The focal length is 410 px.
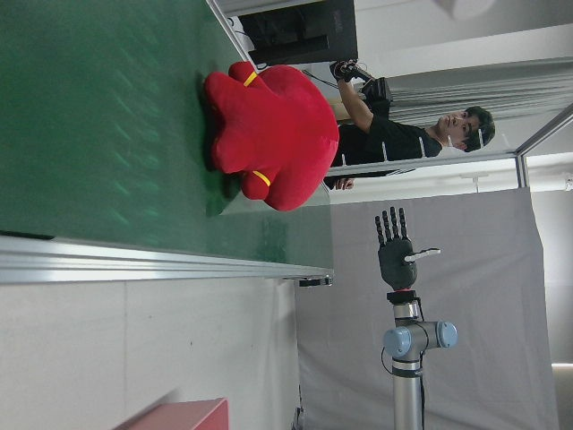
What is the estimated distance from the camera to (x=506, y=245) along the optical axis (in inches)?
61.22

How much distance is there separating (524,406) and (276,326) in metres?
0.95

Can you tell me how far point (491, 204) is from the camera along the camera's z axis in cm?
158.2

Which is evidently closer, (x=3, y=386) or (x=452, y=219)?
(x=3, y=386)

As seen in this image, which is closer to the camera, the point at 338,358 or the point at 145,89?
the point at 145,89

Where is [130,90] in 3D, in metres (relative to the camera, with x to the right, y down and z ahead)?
(-0.097, -0.077, 0.254)

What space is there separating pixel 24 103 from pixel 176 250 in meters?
0.15

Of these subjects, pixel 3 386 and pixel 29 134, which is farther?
pixel 3 386

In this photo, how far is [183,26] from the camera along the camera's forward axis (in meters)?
0.34

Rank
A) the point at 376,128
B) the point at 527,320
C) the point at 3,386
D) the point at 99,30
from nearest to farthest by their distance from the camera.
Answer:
the point at 99,30, the point at 3,386, the point at 527,320, the point at 376,128

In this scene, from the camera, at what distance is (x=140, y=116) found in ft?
0.86

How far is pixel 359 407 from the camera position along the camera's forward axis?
162.7 centimetres

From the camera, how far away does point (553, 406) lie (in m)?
1.46

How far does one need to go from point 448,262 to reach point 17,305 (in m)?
1.48

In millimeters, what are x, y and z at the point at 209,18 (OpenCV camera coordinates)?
(-77, -194, 407)

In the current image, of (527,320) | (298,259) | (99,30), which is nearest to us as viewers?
(99,30)

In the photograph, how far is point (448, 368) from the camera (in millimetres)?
1547

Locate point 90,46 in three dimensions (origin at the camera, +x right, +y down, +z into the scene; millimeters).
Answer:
(-105, -90, 218)

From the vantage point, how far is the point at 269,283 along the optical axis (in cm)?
133.5

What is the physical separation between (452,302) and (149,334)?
4.157 feet

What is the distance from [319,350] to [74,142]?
160.9cm

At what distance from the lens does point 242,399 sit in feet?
3.31

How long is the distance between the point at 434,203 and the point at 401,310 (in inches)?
21.85
